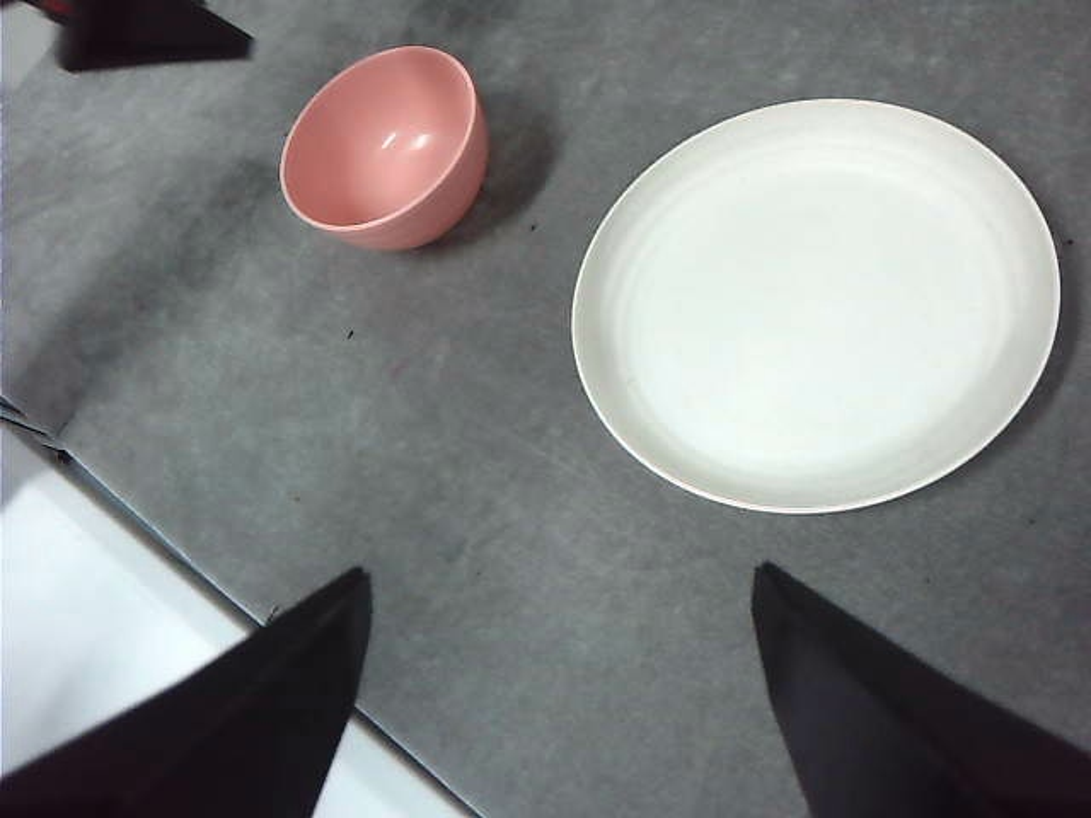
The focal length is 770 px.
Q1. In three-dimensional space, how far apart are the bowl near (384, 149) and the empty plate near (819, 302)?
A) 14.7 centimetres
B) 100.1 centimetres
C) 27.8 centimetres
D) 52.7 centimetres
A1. C

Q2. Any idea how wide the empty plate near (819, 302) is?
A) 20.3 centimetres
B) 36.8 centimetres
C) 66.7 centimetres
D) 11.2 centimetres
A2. A

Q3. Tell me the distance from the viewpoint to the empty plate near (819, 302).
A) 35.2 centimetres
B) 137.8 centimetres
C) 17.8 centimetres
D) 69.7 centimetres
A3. A

